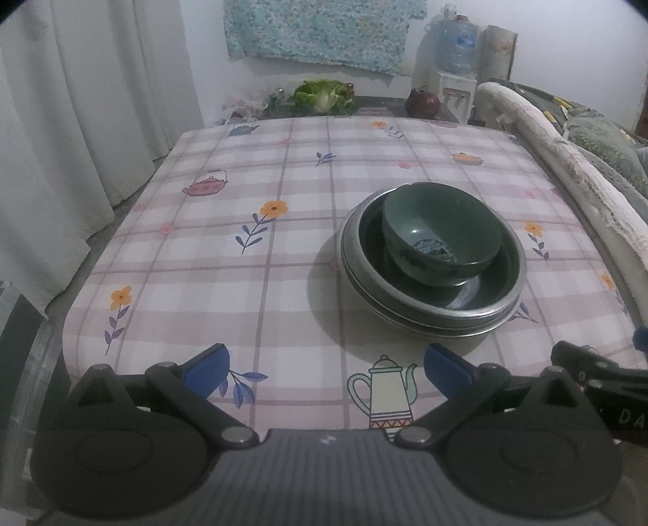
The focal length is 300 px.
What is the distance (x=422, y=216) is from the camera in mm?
303

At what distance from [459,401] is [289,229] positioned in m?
0.30

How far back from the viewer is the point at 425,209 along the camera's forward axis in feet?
0.98

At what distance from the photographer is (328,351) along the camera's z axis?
25.1 cm

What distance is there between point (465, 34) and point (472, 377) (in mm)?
2081

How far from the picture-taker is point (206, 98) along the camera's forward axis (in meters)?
1.52

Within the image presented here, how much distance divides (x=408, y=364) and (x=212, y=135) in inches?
22.94

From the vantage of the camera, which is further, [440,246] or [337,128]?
[337,128]

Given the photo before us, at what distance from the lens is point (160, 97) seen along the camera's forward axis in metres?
1.35

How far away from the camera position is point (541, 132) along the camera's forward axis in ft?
1.66

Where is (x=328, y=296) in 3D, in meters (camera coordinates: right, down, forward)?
(0.002, 0.020, 0.289)

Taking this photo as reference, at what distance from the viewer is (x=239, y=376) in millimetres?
236

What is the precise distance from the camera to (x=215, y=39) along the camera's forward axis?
1.42 m

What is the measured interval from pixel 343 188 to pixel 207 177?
0.724ft

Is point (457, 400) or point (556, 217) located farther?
point (556, 217)

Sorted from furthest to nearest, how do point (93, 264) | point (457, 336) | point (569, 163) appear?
point (93, 264) > point (569, 163) > point (457, 336)

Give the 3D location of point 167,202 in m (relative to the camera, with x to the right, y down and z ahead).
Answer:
(-0.242, -0.110, 0.405)

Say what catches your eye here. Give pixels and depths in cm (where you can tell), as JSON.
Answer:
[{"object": "dark round pot", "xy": [423, 101], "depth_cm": 66.4}, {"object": "water dispenser", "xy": [456, 61]}, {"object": "checked tablecloth", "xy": [251, 259], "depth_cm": 32.3}]
